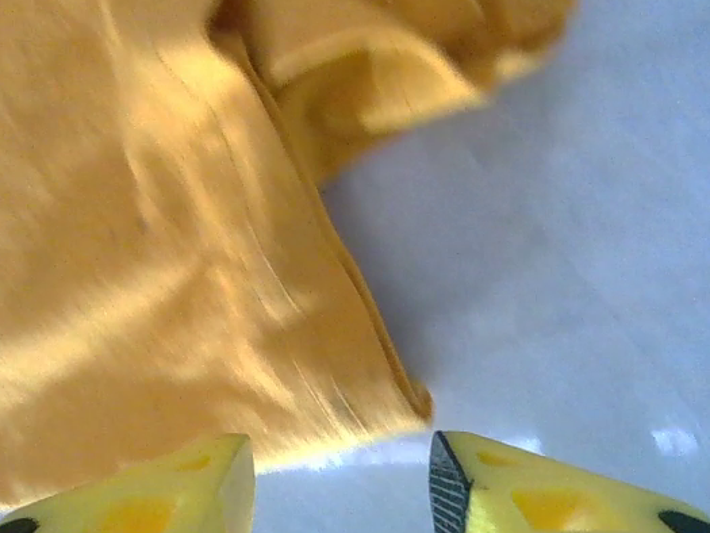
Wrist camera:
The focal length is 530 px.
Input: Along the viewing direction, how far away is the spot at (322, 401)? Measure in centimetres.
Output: About 12 centimetres.
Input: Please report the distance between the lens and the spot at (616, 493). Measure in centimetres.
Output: About 7 centimetres.
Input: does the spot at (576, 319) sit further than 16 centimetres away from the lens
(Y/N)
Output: N.
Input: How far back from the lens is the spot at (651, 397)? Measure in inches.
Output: About 5 inches.
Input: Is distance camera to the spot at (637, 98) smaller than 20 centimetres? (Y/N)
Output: Y.
